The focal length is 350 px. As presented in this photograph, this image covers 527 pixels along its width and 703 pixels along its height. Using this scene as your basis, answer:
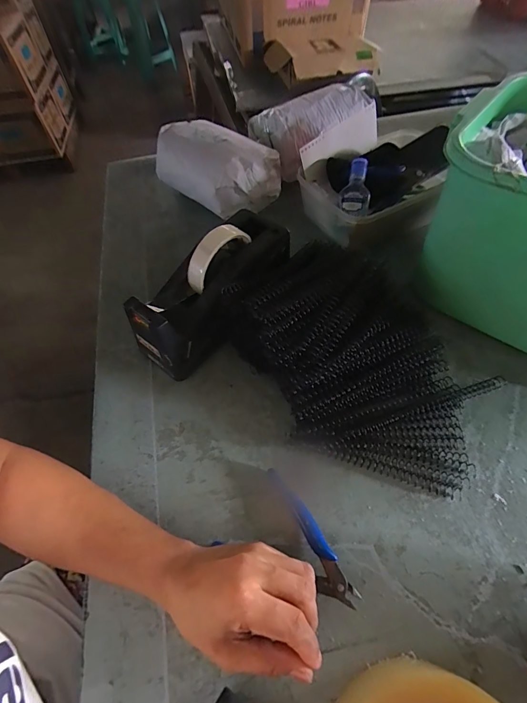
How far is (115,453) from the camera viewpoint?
0.363m

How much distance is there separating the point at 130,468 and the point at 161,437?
0.041 metres

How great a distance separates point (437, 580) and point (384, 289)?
275mm

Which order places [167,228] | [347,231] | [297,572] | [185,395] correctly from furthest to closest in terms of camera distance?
1. [167,228]
2. [347,231]
3. [185,395]
4. [297,572]

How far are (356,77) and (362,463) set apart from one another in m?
1.401

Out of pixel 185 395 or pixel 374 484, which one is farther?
pixel 185 395

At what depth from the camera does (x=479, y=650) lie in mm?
263

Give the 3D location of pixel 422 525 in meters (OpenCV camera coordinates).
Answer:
(0.142, 0.155, 0.312)

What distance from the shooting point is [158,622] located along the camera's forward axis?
28.4 cm

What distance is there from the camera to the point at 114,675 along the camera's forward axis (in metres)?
0.266

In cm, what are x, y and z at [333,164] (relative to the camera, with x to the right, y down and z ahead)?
(11.1, -29.4, 55.1)

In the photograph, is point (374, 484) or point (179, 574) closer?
point (179, 574)

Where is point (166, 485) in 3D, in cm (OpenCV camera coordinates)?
(-9.5, 13.2, 34.4)

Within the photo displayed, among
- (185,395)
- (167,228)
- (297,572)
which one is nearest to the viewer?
(297,572)

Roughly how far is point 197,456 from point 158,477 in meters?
0.042

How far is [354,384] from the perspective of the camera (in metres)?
0.353

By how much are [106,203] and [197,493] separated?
55.7 centimetres

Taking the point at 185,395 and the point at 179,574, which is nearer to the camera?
the point at 179,574

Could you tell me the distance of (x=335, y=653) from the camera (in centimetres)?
26.6

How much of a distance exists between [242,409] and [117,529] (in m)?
0.159

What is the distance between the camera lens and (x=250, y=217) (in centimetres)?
43.7

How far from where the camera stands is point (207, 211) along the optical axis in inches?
23.05

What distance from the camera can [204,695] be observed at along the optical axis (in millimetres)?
258
